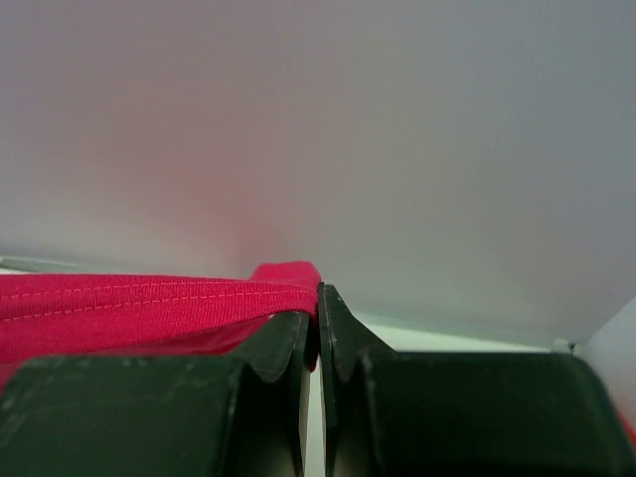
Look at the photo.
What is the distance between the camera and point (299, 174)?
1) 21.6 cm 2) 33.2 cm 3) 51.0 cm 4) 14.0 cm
3
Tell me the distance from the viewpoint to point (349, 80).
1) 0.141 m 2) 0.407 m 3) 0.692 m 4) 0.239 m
2
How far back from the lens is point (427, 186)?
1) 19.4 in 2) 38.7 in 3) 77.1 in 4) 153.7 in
1
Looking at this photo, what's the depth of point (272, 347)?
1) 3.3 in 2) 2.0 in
1
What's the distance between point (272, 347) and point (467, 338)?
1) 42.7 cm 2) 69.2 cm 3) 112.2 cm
2
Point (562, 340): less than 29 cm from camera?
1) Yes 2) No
2
